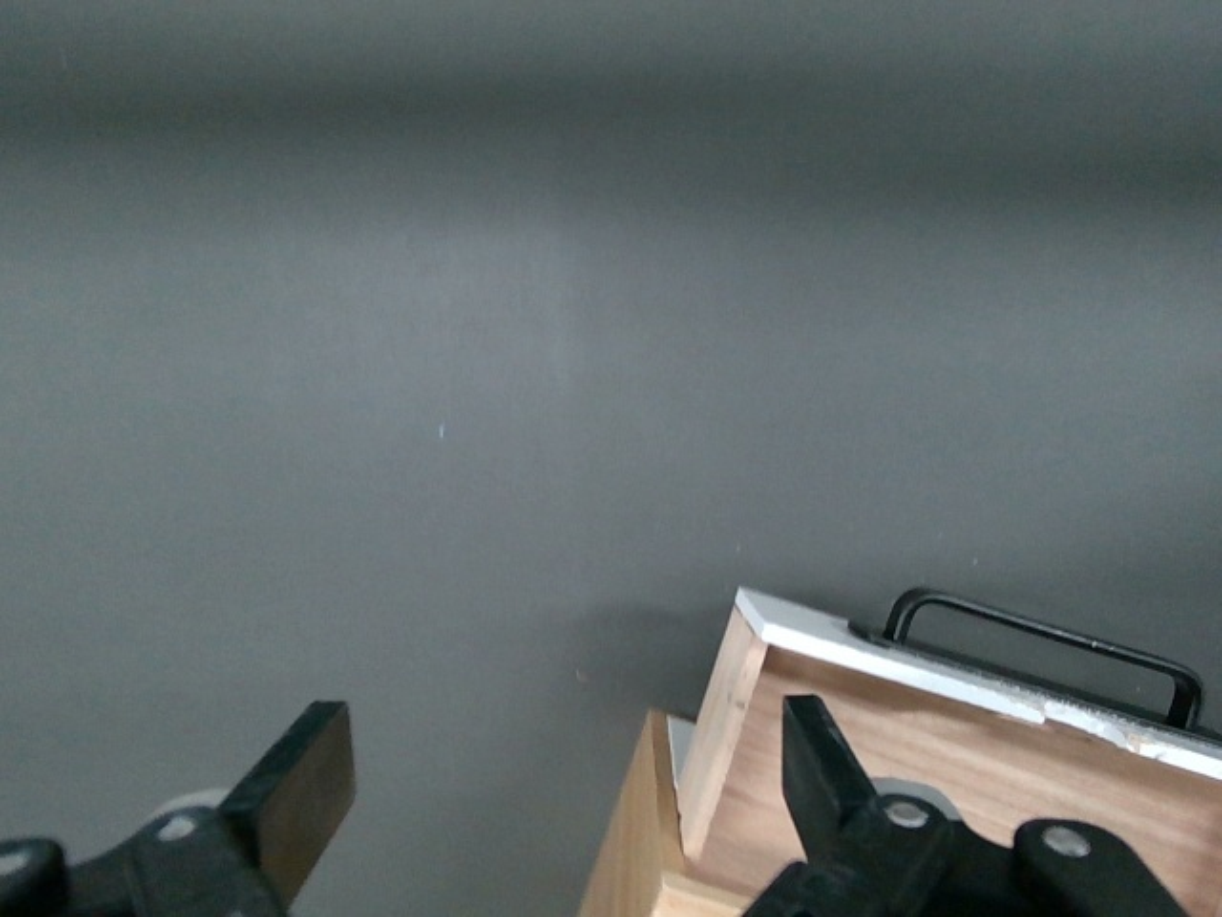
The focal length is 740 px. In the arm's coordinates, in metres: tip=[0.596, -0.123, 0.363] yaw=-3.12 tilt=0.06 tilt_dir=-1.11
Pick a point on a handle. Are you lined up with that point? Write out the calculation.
Handle: at (1186, 702)
Spot straight below the gripper: (617, 533)
Error right in the picture ≈ 0.310 m
Error up in the picture ≈ -0.079 m
Picture right, in the arm's axes = (cos(yaw), sin(yaw)) = (cos(-3.12), sin(-3.12)) = (-1.000, -0.022)
Picture up, in the arm's axes = (-sin(yaw), cos(yaw)) = (0.022, -1.000)
Move = error right × picture right + error up × picture up = 0.310 × (-1.000, -0.022) + (-0.079) × (0.022, -1.000) = (-0.312, 0.072) m
Goal = tip + move = (0.596, -0.123) + (-0.312, 0.072) = (0.284, -0.051) m
Distance to move = √((-0.312)² + 0.072²) = 0.320 m
Lined up (within 0.02 m)? 0.320 ≥ 0.02, so no
